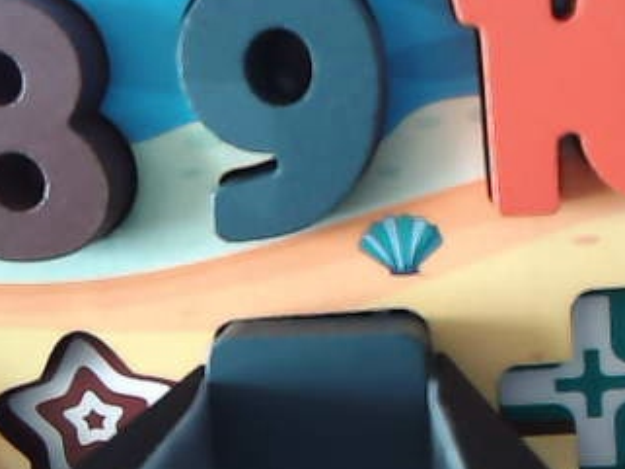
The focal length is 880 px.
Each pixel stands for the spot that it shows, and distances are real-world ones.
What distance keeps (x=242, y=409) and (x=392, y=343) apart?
0.022m

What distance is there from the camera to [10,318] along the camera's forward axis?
0.147 metres

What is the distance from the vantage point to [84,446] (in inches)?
6.08

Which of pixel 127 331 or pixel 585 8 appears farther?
pixel 127 331

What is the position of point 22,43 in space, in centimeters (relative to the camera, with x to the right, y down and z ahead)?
(-4.0, -2.7, 12.7)

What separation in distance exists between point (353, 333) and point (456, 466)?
0.032 metres

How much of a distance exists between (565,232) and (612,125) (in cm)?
1.9

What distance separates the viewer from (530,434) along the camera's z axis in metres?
0.141

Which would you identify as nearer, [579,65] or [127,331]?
[579,65]

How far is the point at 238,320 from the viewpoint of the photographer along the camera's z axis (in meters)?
0.141

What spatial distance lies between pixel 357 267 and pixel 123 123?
4.1 centimetres

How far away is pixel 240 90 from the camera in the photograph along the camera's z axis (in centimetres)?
12.4

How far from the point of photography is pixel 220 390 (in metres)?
0.119

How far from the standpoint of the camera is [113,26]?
0.132m

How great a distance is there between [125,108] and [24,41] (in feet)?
0.054

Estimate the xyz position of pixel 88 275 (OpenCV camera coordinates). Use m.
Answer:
(-0.035, 0.006, 0.143)

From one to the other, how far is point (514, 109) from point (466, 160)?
0.013 metres

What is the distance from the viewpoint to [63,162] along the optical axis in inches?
5.11

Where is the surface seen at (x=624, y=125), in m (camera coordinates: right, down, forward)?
(0.042, -0.015, 0.117)

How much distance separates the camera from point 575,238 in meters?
0.130

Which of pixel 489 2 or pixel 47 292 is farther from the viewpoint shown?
pixel 47 292
